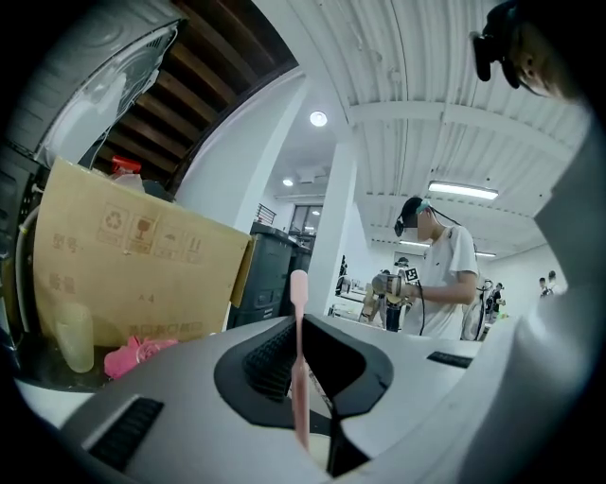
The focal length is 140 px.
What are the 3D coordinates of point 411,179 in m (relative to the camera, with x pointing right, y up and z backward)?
(1.818, 1.070, -1.942)

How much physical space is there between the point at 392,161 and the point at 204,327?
2.62 metres

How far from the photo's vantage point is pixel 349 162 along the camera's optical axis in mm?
1368

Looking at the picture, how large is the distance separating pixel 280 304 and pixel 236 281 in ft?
2.69

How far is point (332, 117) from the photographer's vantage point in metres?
1.17

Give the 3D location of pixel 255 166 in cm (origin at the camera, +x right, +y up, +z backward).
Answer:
(-23.2, 37.3, -63.3)

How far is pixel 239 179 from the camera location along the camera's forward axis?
673 millimetres

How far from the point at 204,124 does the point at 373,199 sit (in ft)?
10.35

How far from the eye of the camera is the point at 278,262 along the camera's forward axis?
1065 mm

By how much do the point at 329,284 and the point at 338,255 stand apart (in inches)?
10.19

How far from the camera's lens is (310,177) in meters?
4.79

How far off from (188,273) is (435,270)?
3.069 ft

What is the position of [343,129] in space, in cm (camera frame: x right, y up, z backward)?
(43.8, 122.6, -128.3)

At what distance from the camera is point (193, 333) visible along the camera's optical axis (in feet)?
1.00

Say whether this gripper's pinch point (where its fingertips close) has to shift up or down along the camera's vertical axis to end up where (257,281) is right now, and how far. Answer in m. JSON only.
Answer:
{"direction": "down", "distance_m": 0.194}

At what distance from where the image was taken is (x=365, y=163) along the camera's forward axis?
6.552 feet

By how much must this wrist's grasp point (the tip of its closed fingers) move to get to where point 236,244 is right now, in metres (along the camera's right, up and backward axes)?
(-0.202, 0.049, -0.286)

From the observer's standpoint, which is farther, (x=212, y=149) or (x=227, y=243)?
(x=212, y=149)

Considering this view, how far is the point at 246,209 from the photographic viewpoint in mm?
614

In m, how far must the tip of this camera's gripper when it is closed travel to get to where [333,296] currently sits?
1.29

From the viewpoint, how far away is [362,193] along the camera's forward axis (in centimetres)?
274.1

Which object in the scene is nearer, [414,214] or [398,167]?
[414,214]

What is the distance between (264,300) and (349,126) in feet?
6.08

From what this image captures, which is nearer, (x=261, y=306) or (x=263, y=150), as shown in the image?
(x=263, y=150)

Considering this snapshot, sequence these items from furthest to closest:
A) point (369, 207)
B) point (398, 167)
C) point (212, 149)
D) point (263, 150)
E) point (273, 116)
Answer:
point (369, 207), point (398, 167), point (212, 149), point (273, 116), point (263, 150)

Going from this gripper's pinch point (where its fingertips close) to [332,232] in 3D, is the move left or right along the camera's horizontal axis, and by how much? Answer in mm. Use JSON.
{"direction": "right", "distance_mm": 262}

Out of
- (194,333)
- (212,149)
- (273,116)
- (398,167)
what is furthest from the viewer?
(398,167)
